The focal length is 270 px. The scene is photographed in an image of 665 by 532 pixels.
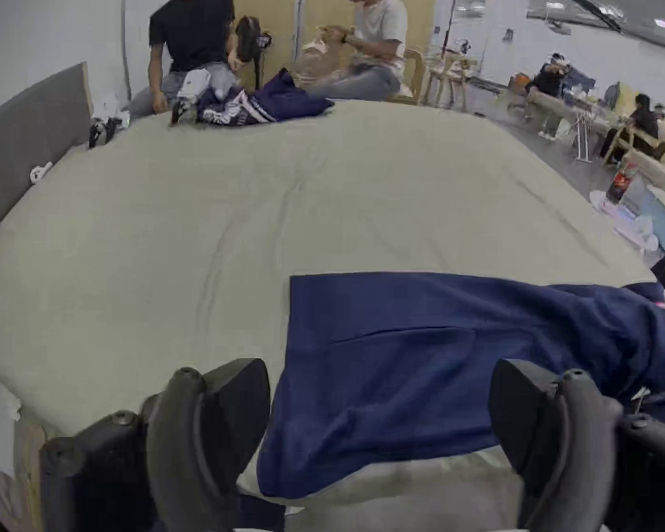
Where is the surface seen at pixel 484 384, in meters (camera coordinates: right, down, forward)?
(0.152, 0.129, 0.234)

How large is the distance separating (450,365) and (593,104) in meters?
3.451

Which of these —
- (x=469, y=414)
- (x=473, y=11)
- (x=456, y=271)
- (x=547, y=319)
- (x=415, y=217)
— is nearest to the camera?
(x=469, y=414)

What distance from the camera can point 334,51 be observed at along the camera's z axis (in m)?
1.299

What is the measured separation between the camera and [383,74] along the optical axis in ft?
3.827

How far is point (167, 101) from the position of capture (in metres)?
1.096

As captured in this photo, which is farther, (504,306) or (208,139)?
(208,139)

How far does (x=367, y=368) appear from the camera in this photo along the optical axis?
10.07 inches

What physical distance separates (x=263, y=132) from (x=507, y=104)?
5.249 m

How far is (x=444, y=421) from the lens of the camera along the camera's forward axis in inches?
8.50

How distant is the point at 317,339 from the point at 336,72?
144.0cm

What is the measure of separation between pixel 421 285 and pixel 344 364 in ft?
0.448

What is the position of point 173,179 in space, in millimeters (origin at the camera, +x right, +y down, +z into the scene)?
(-364, -182, 527)

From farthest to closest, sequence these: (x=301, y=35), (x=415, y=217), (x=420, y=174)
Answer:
(x=301, y=35) → (x=420, y=174) → (x=415, y=217)

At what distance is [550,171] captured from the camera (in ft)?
2.007

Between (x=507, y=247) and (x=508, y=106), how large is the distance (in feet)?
16.692

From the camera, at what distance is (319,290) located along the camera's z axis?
12.68 inches

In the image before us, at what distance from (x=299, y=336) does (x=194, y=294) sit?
0.509 feet

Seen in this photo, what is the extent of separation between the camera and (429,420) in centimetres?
21.9

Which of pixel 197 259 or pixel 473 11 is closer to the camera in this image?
pixel 197 259

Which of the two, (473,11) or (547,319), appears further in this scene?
(473,11)

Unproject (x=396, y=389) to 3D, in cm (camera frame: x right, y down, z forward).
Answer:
(5.8, 12.3, 24.4)

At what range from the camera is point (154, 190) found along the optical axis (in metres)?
0.500
